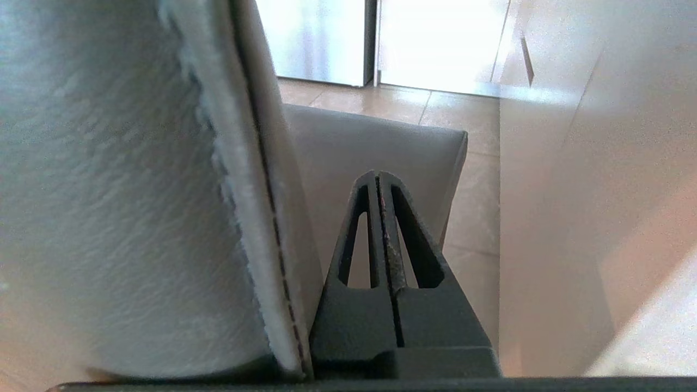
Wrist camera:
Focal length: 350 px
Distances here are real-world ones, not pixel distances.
<question>how far apart the point at x=422, y=89 and the point at x=677, y=346</question>
<answer>191 cm.</answer>
<question>How far does the camera sit from the point at x=489, y=302?</question>
<answer>91 cm.</answer>
<question>What depth would a depth sensor at the camera report for the point at x=677, y=346?</question>
<answer>26 cm.</answer>
<question>Depth ordering question: the point at x=484, y=276 in front of the point at x=341, y=35 relative to the camera?</question>
<answer>Yep.</answer>
<question>How far into the scene is the point at x=337, y=96, counting from the camera?</question>
<answer>199 cm.</answer>
<question>How far does the camera sit from the point at x=373, y=70?</question>
<answer>207 cm.</answer>
<question>If you stretched a string from the point at x=373, y=70 straight to the point at x=489, y=302, how long would it be?</question>
<answer>156 cm.</answer>
